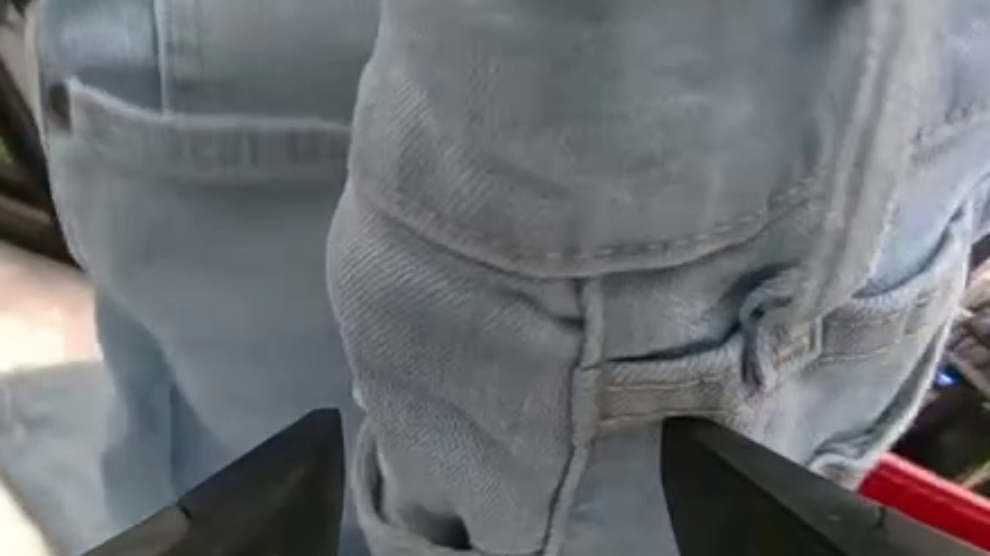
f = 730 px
the jeans at (704, 111) in-plane gripper correction: Right: 2.2cm / up: 4.8cm.
the jeans at (704, 111) range from camera: 8.8cm.
